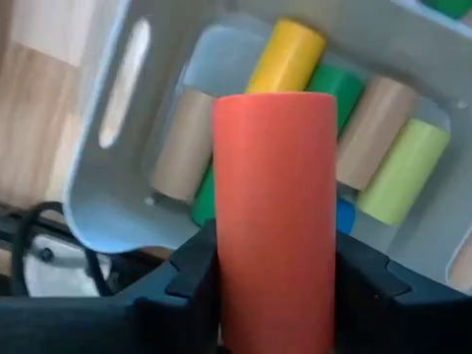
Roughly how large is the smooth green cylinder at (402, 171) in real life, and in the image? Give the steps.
Physical span ~ 5.8 cm
Edges: (375, 217), (430, 125)
Span in the image = sqrt((430 - 375)**2 + (217 - 125)**2) = 107 px
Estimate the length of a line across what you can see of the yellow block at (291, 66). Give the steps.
Physical span ~ 2.8 cm
Edges: (263, 54), (310, 75)
Span in the image = sqrt((310 - 263)**2 + (75 - 54)**2) = 51 px
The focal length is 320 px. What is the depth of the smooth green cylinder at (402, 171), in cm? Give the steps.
Distance from the camera = focal length * physical span / span in the image = 320 * 5.8 / 107 = 17.3 cm
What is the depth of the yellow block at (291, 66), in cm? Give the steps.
Distance from the camera = focal length * physical span / span in the image = 320 * 2.8 / 51 = 17.6 cm
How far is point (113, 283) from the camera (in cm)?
19.8
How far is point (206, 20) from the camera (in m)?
0.186
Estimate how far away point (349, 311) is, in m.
0.074
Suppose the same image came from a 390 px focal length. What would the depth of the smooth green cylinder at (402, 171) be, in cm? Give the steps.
Distance from the camera = focal length * physical span / span in the image = 390 * 5.8 / 107 = 21.1 cm
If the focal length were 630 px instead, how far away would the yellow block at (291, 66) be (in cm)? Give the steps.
Distance from the camera = focal length * physical span / span in the image = 630 * 2.8 / 51 = 34.6 cm
